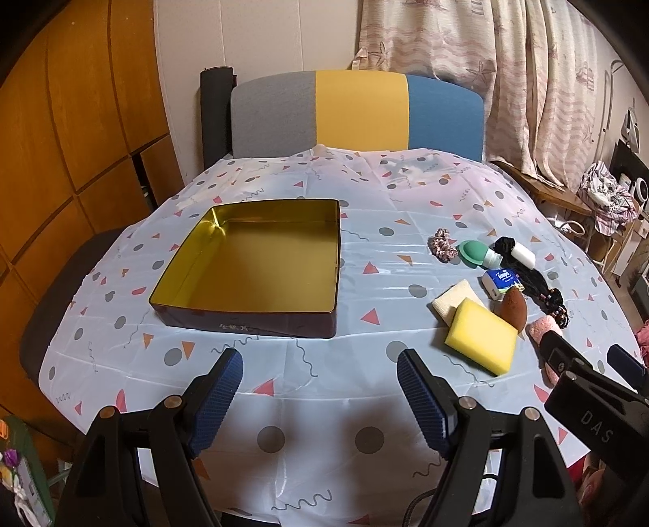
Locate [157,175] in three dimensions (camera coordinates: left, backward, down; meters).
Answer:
(0.872, -1.051, -0.580)

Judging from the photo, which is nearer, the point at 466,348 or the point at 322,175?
the point at 466,348

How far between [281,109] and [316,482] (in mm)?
1141

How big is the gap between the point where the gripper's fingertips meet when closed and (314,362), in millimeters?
174

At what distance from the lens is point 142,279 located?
1.379 feet

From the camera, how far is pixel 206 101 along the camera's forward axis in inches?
34.50

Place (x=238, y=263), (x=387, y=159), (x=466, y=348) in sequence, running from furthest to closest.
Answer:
1. (x=387, y=159)
2. (x=238, y=263)
3. (x=466, y=348)

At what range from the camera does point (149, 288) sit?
0.403m

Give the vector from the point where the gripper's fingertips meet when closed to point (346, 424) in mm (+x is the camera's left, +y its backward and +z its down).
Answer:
(-30, -105, 117)

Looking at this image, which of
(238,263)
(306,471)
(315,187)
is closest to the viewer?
(306,471)

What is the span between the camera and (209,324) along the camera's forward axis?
0.316m

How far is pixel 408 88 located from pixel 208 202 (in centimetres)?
89.8

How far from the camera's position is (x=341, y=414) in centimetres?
24.4

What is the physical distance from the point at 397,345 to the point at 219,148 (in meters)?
1.180

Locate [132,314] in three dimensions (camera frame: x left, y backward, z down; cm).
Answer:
(33.8, -35.9, 5.7)

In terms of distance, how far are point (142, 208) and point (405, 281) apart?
125.8cm

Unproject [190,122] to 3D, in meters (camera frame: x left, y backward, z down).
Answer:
(0.743, -1.077, -0.925)

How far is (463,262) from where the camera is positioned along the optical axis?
419mm

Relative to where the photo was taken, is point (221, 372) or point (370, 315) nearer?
point (221, 372)

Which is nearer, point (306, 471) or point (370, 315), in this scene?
point (306, 471)

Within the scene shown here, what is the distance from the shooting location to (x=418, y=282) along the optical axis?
0.381 metres

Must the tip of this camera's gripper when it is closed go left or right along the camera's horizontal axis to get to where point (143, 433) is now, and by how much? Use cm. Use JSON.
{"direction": "left", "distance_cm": 5.9}

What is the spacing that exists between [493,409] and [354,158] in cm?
90.8

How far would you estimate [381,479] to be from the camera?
0.188 metres

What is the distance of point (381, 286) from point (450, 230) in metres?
0.258

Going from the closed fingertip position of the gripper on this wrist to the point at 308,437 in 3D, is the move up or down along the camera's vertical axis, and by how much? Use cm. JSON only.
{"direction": "down", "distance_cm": 12.8}

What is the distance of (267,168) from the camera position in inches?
28.33
